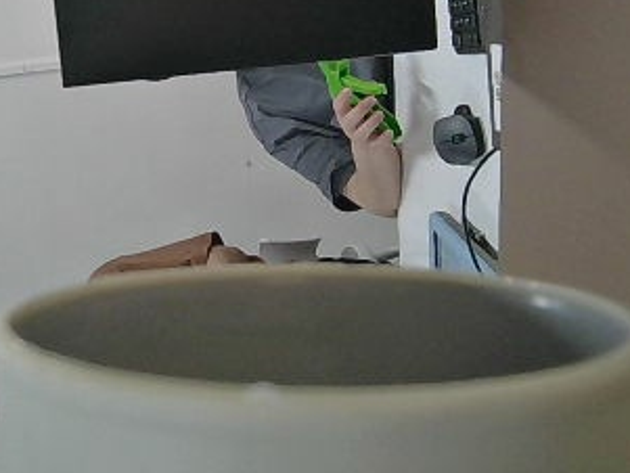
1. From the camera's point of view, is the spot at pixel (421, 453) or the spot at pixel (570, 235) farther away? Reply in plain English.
The farther one is the spot at pixel (570, 235).
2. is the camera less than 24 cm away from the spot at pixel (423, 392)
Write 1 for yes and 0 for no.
1
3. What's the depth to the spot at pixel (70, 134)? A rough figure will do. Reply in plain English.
The depth is 270 cm.
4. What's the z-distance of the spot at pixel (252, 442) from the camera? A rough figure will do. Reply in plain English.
It's 9 cm away.
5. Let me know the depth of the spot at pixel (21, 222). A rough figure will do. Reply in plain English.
That's 277 cm.
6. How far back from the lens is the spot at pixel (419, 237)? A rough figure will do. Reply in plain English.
149 cm or so.
